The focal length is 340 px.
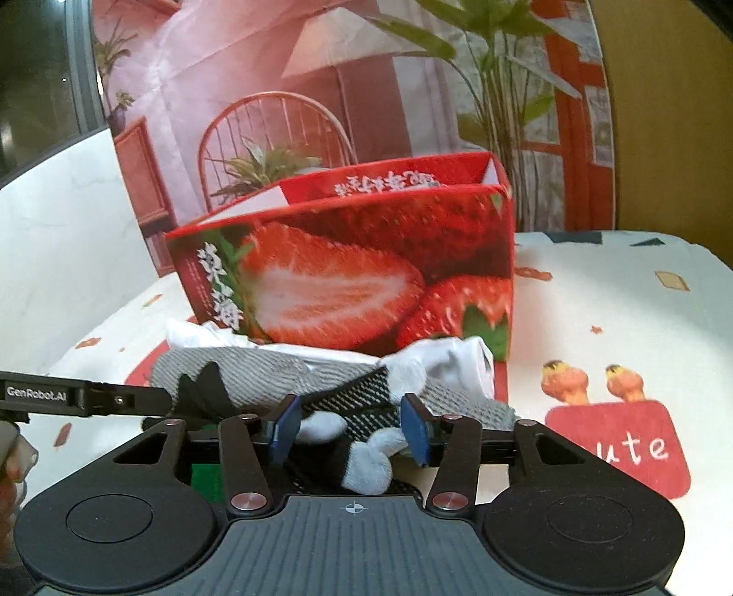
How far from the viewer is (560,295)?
0.959 feet

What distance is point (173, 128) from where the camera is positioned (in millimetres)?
692

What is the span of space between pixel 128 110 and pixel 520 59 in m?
0.98

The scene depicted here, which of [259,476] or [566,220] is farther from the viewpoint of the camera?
[566,220]

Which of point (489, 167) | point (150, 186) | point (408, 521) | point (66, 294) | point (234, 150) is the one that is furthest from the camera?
point (66, 294)

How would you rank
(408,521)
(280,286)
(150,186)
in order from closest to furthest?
1. (408,521)
2. (280,286)
3. (150,186)

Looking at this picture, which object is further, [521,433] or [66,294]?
[66,294]

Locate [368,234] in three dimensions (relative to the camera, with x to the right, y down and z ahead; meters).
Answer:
(0.013, -0.055, 0.220)

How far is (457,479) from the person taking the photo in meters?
0.06

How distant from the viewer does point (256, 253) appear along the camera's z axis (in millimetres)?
263

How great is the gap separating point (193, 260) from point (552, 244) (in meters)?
0.44

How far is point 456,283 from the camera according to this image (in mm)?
216

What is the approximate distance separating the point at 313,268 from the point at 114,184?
1.17m

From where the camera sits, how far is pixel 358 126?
0.58 meters

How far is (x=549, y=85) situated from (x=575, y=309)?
44.2cm

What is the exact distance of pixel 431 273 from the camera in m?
0.22

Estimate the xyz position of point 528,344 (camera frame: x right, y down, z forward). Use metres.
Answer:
(0.143, 0.021, 0.245)

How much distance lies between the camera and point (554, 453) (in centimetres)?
7.1

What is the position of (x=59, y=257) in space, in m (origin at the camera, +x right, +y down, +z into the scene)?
(-1.038, -0.219, 0.881)

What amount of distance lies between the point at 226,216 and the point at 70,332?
1.08 metres

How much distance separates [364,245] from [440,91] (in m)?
0.47

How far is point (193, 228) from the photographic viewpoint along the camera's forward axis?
0.28 meters

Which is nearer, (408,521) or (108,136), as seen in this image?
(408,521)
